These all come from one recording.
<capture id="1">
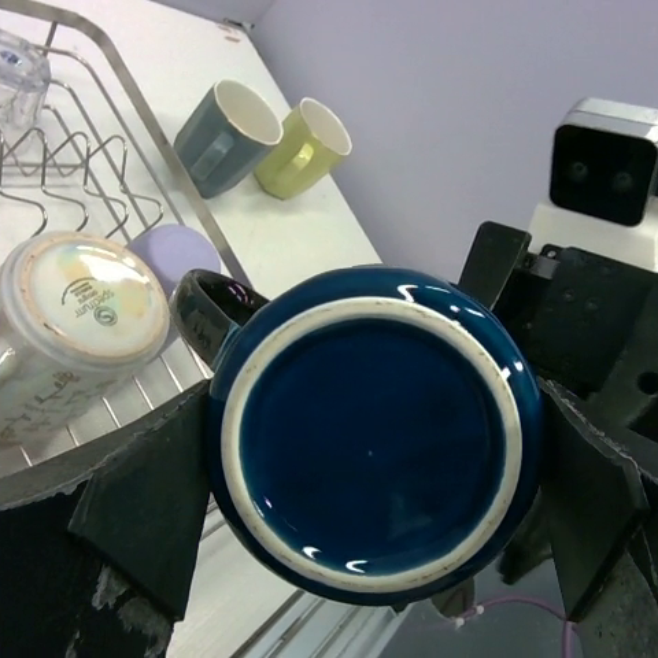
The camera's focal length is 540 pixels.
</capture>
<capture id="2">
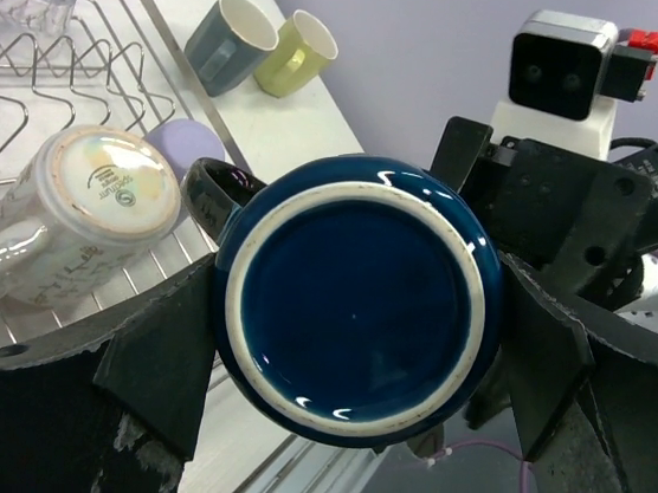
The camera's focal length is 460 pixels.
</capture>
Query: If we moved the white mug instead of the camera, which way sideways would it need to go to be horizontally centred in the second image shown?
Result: right
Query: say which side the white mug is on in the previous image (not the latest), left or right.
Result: left
